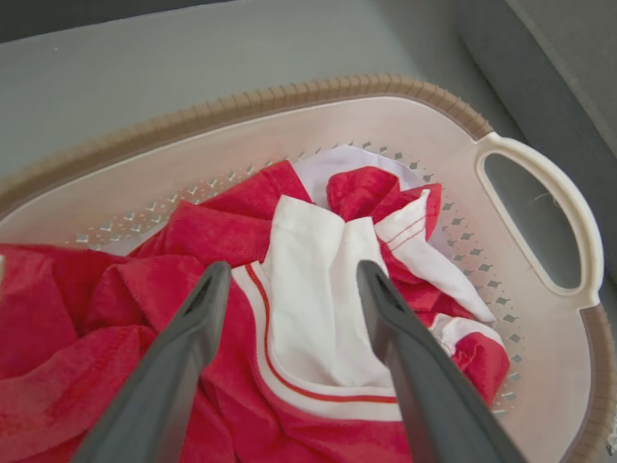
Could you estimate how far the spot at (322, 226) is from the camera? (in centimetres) 16.1 centimetres
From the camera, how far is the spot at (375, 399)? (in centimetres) 14.2 centimetres
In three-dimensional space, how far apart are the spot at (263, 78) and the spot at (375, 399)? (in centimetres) 33.0 centimetres
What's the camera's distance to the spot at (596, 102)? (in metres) 0.310 metres
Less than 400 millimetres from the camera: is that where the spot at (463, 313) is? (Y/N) Y
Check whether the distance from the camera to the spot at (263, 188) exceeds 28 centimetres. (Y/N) N
